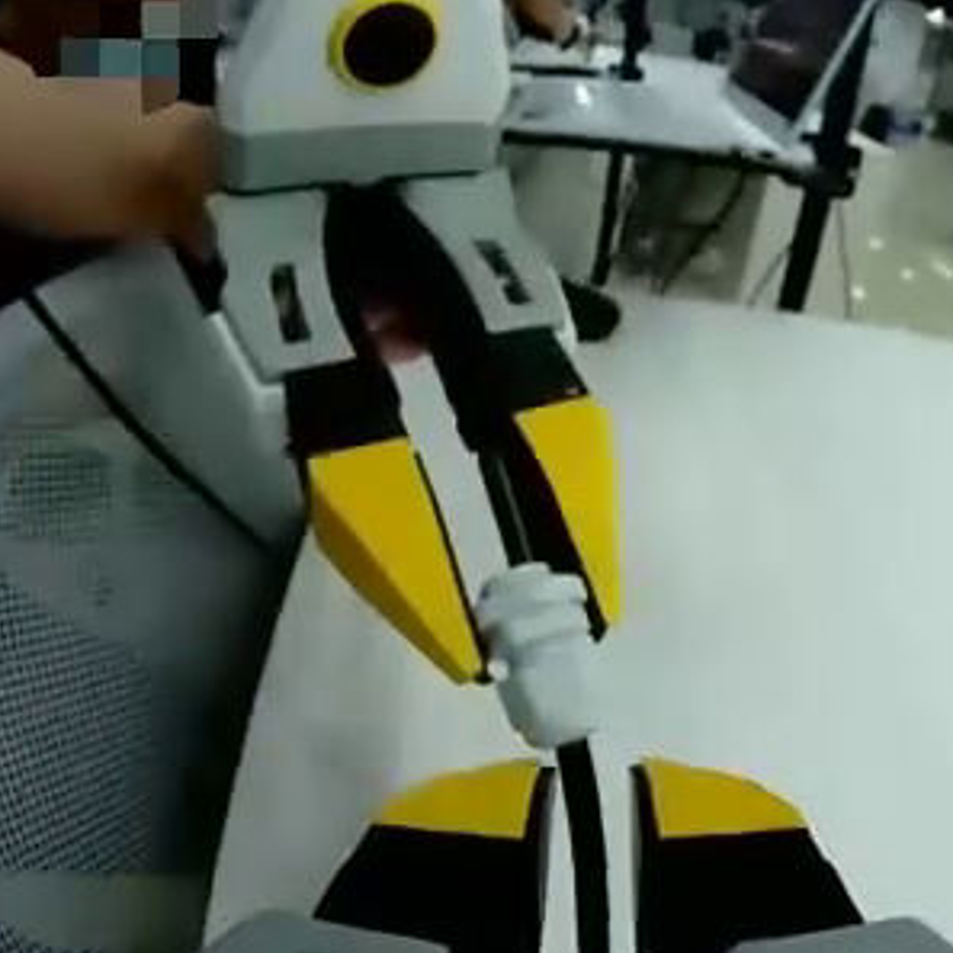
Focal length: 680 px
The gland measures 2 centimeters across.
